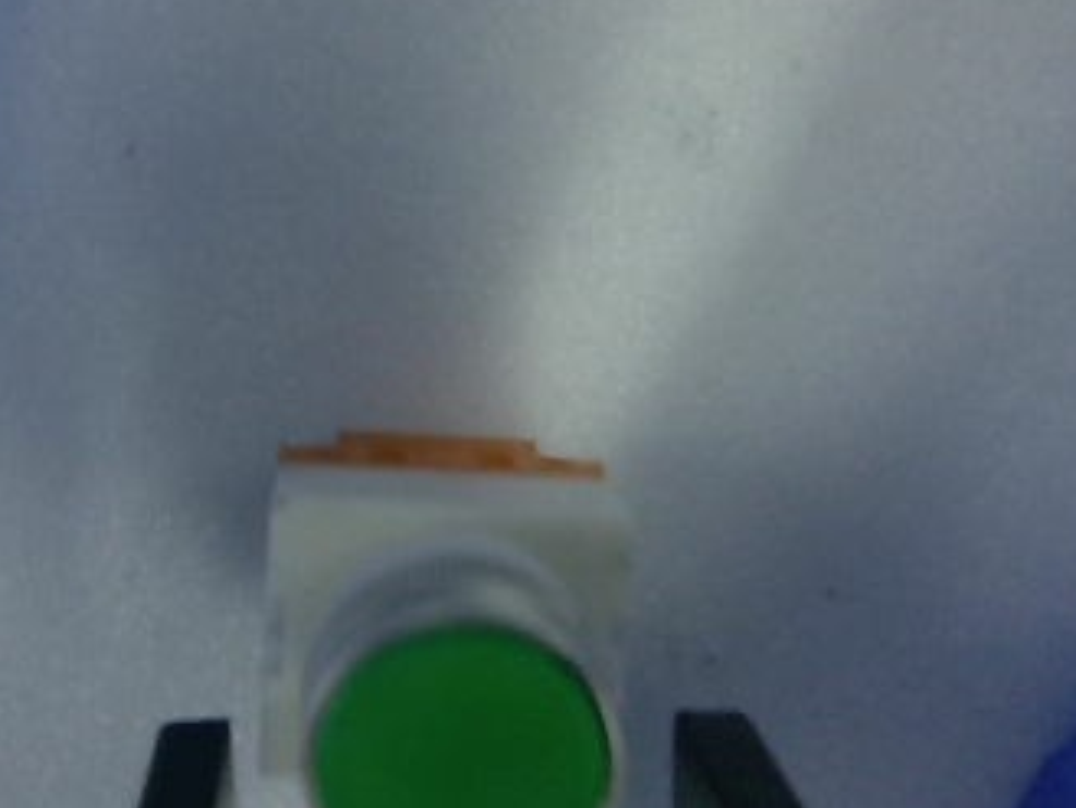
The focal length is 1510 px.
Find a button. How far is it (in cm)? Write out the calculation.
Pixel: (459, 737)
Opposite edges: (317, 804), (599, 710)
Size in pixels = sqrt((599 - 317)^2 + (804 - 710)^2) = 297 px
True size: about 3.3 cm
Depth = focal length * true size / size in pixels = 1510 * 3.3 / 297 = 16.8 cm
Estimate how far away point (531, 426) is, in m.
0.22
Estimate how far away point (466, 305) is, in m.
0.22
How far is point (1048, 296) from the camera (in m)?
0.22
